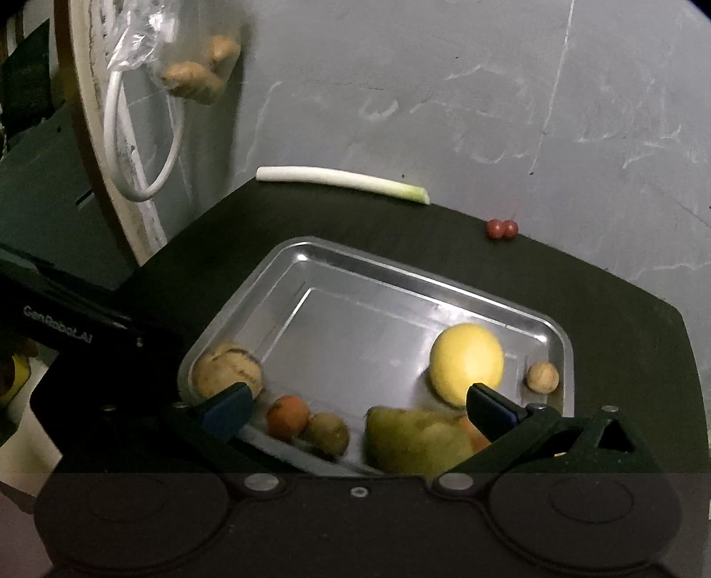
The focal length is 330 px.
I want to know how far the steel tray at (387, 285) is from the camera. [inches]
About 12.2 in.
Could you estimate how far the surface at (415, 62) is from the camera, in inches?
About 11.5 in.
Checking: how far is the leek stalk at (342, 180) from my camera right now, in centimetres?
About 41.6 cm.
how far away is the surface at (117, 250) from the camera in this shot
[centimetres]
About 60.1 cm.
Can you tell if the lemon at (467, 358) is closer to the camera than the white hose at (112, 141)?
Yes.
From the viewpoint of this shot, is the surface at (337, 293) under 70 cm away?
Yes.
